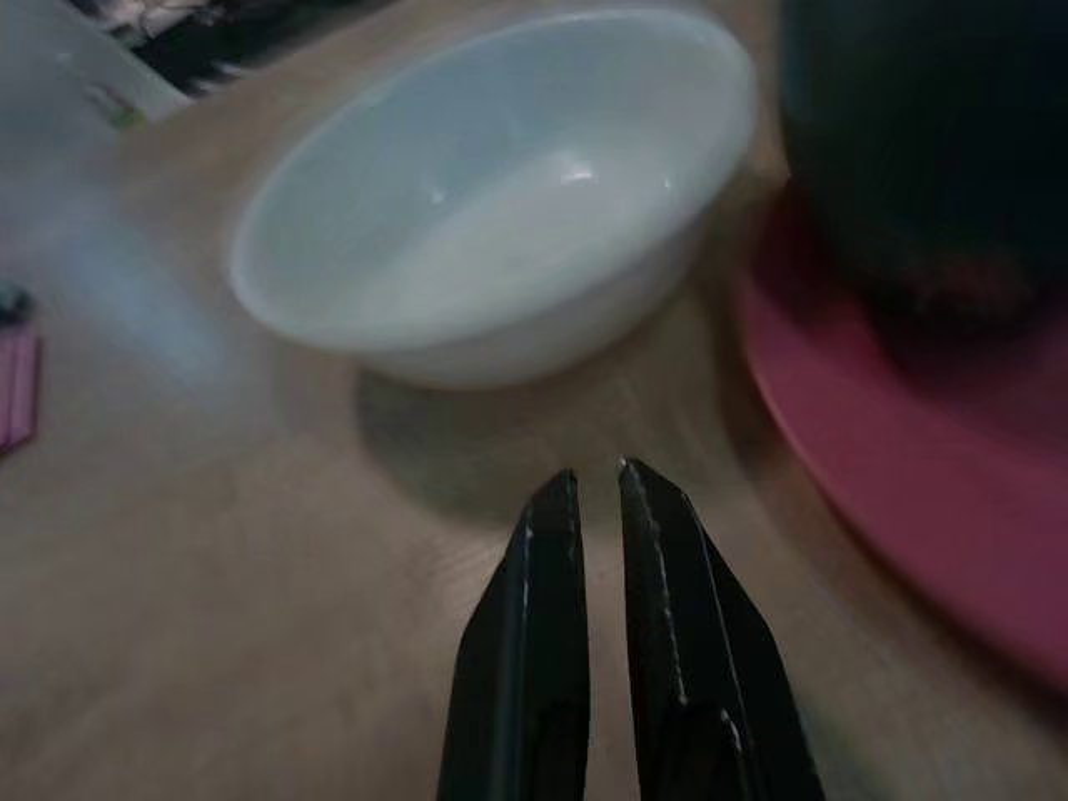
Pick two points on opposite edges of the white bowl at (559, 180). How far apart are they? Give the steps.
Actual span ≈ 14.1 cm
Edge pixels: (267, 326), (753, 84)
Span in the image = sqrt((753 - 267)^2 + (326 - 84)^2) = 543 px
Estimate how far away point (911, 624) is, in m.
0.12
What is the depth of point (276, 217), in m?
0.21
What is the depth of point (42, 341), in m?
0.31
